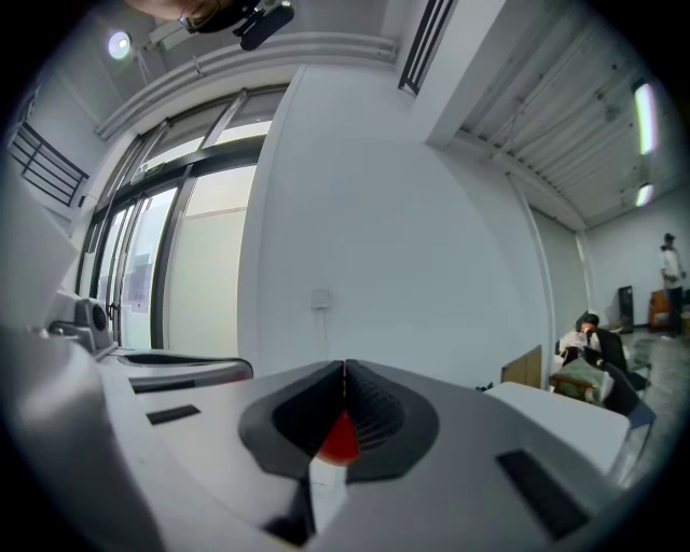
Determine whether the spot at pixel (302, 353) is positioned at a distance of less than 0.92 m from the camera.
Yes

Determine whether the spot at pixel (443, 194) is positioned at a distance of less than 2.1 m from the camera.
Yes

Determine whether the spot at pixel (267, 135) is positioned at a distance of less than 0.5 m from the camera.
No

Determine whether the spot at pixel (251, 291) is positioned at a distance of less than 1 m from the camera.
Yes

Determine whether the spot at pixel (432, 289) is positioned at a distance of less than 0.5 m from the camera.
No

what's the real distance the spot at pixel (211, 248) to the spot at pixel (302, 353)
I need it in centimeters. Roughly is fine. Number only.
99

